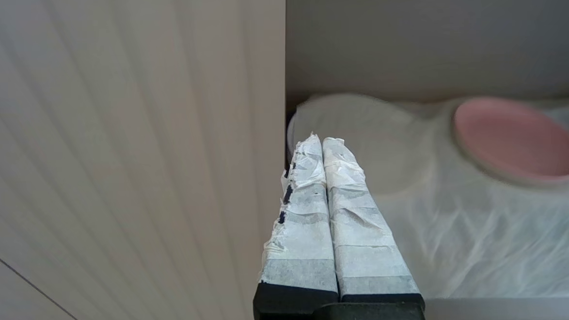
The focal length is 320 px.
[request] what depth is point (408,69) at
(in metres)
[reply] I'd say 0.626 metres.
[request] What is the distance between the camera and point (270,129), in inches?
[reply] Looks like 11.2 inches.
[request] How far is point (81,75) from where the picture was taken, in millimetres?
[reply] Depth: 248 millimetres.
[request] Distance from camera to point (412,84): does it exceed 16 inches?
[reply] yes
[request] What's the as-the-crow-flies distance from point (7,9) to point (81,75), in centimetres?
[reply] roughly 5.4 centimetres
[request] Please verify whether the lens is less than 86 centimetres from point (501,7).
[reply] yes
